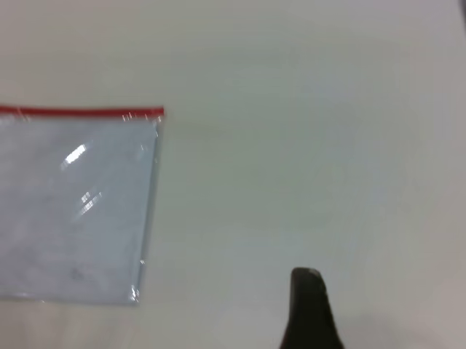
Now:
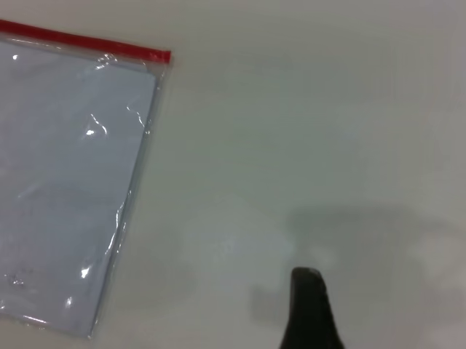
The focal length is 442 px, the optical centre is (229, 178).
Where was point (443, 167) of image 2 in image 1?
[384, 182]
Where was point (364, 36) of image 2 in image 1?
[319, 102]
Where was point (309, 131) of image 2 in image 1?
[289, 166]
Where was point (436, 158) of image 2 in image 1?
[379, 176]
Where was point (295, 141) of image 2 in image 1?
[280, 174]
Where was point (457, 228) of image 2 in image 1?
[400, 223]
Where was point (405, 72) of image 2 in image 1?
[350, 122]
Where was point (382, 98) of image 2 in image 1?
[336, 140]
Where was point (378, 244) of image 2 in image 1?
[346, 239]
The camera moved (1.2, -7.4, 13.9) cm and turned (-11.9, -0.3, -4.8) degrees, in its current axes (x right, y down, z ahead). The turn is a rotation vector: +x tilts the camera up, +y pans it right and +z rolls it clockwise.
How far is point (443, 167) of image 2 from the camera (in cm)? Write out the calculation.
Same point in image 1: (384, 182)
Lens distortion: small
With the camera's turn undone = (384, 182) rotated by (11.9, 0.3, 4.8) degrees = (392, 103)
Parallax in y = 103 - 167 = -64 px
Pixels from centre = 103 - 178 = -75 px
Depth = (focal length * move down - pixels from centre * move ahead) / parallax = (442 * (-7.4) - (-75) * 13.9) / (-64) = (-3270.8 - (-1042.5)) / (-64) = -2228.3 / (-64) = 34.8 cm
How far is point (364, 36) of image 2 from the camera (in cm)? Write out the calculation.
Same point in image 1: (319, 102)
Lens distortion: small
With the camera's turn undone = (319, 102) rotated by (11.9, 0.3, 4.8) degrees = (337, 11)
Parallax in x = 337 - 364 = -27 px
Pixels from centre = 337 - 229 = 108 px
Depth = (focal length * move right - pixels from centre * move ahead) / parallax = (442 * 1.2 - 108 * 13.9) / (-27) = (530.4 - 1501.2) / (-27) = -970.8 / (-27) = 36.0 cm
